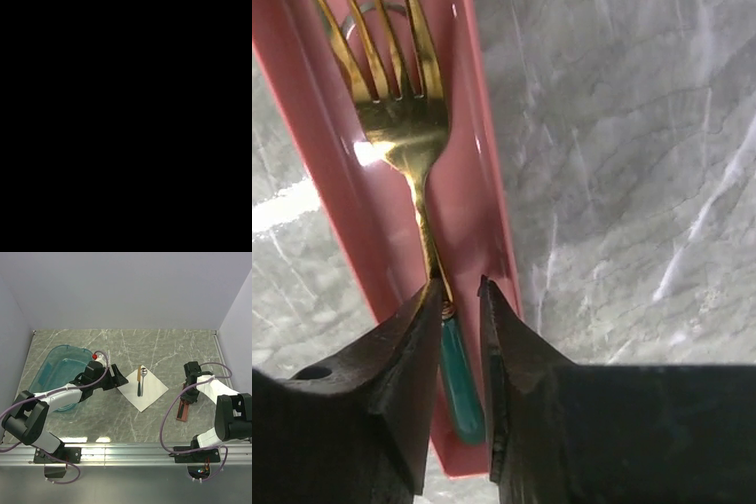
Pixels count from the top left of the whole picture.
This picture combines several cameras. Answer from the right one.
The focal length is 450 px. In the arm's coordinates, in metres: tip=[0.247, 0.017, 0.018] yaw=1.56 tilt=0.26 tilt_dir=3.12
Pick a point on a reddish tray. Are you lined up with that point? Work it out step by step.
Reddish tray: pixel (318, 167)
Spot straight below the gripper: (459, 272)
Offset right in the image ≈ -0.037 m
Offset up in the image ≈ 0.045 m
Image right, in the arm's axes = (cos(yaw), sin(yaw)) = (cos(1.56), sin(1.56)) = (0.011, 1.000)
Image up, in the arm's axes = (-sin(yaw), cos(yaw)) = (-1.000, 0.011)
Move = offset right × image right + offset up × image up = -0.037 × (0.011, 1.000) + 0.045 × (-1.000, 0.011) = (-0.045, -0.037) m
Goal = tip + move = (0.247, 0.017) + (-0.045, -0.037) = (0.202, -0.020) m
Distance to move = √((-0.045)² + (-0.037)²) = 0.058 m
Lined up (within 0.02 m)? 0.058 ≥ 0.02, so no
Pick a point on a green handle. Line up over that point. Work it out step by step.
Green handle: pixel (459, 379)
Spot straight below the gripper: (459, 272)
Offset right in the image ≈ -0.002 m
Offset up in the image ≈ -0.045 m
Image right, in the arm's axes = (cos(yaw), sin(yaw)) = (cos(1.56), sin(1.56)) = (0.011, 1.000)
Image up, in the arm's axes = (-sin(yaw), cos(yaw)) = (-1.000, 0.011)
Move = offset right × image right + offset up × image up = -0.002 × (0.011, 1.000) + (-0.045) × (-1.000, 0.011) = (0.045, -0.002) m
Goal = tip + move = (0.247, 0.017) + (0.045, -0.002) = (0.292, 0.015) m
Distance to move = √(0.045² + (-0.002)²) = 0.045 m
Already lined up (within 0.02 m)? 0.045 ≥ 0.02, so no
